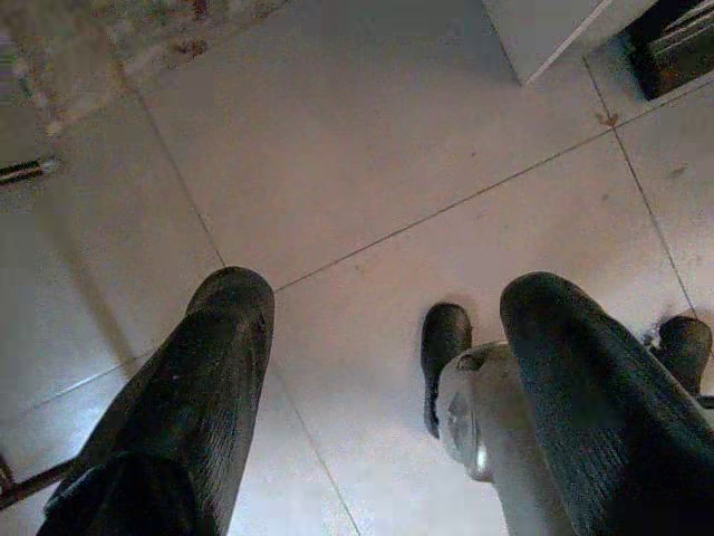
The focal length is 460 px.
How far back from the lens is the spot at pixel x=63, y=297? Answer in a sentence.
The spot at pixel x=63, y=297 is at a depth of 26.8 in.
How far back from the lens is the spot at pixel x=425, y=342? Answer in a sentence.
The spot at pixel x=425, y=342 is at a depth of 24.9 in.
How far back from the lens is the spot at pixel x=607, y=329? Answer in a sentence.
The spot at pixel x=607, y=329 is at a depth of 2.9 in.
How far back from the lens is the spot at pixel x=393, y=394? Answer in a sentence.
The spot at pixel x=393, y=394 is at a depth of 26.0 in.
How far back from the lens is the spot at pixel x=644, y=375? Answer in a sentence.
The spot at pixel x=644, y=375 is at a depth of 2.5 in.
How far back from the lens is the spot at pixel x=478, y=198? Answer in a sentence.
The spot at pixel x=478, y=198 is at a depth of 24.9 in.
